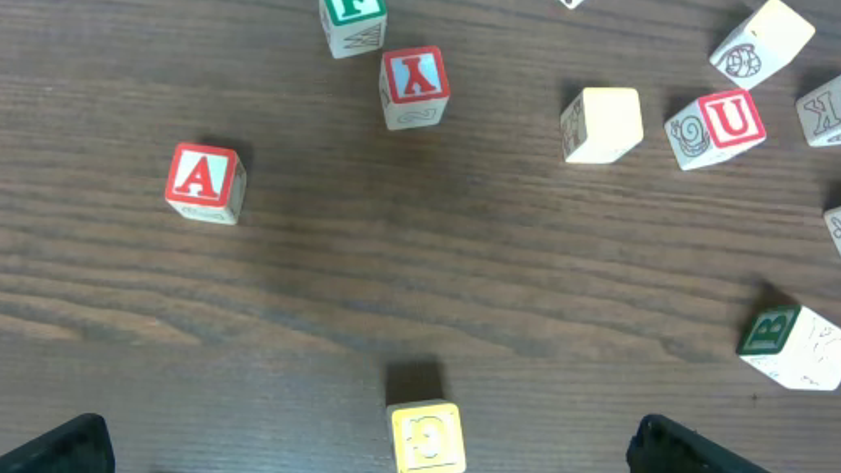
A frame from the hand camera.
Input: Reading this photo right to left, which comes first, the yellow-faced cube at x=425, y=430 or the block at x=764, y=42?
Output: the block
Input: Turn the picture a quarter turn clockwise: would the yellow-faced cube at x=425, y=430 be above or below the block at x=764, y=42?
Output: above
